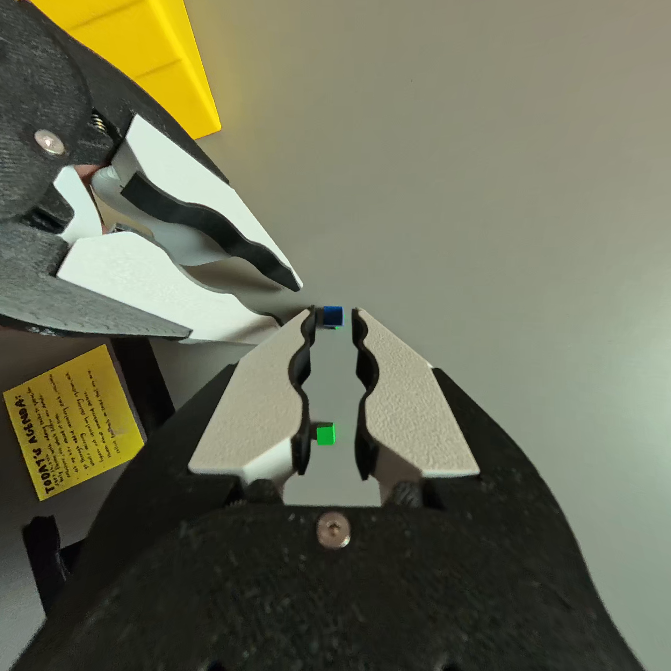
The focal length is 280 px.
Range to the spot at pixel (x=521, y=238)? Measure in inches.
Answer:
About 6.9 in from the camera.
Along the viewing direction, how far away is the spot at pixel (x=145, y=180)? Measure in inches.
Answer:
The spot at pixel (x=145, y=180) sits about 4.0 in away.
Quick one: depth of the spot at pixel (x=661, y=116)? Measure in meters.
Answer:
Around 0.173 m.
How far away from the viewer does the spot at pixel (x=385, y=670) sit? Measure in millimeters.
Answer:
Looks like 36 mm.
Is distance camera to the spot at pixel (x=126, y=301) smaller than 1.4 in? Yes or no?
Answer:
no
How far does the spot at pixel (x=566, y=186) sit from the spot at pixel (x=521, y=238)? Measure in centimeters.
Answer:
4.2 cm or so.
